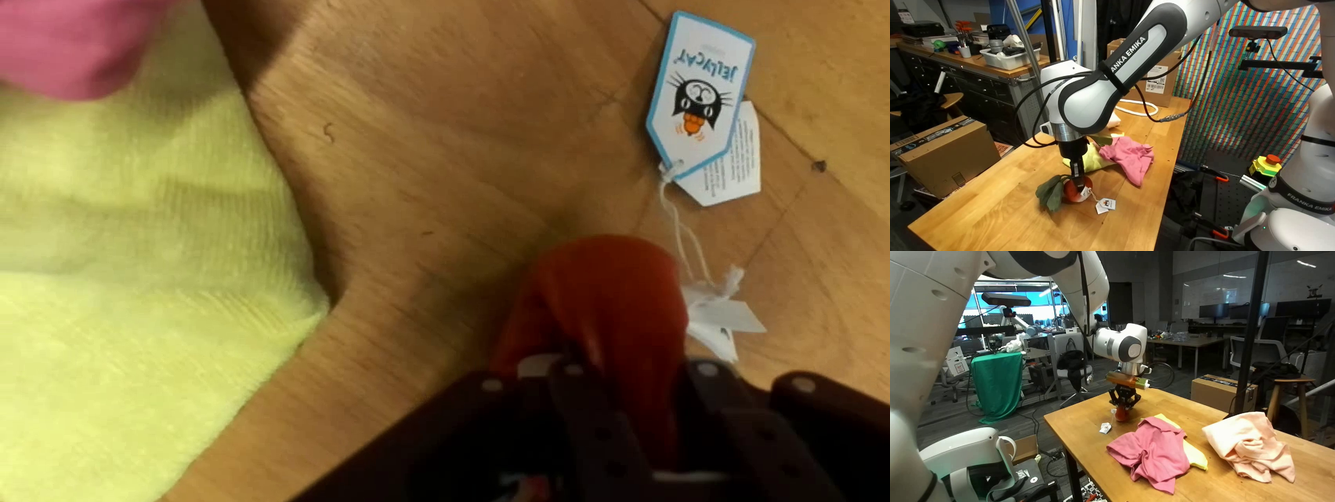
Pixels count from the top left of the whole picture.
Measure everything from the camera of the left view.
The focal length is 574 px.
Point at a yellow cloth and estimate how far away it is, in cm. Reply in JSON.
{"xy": [157, 336], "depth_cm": 16.7}
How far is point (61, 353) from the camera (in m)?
0.162
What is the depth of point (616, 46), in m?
0.187
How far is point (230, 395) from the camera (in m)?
0.176
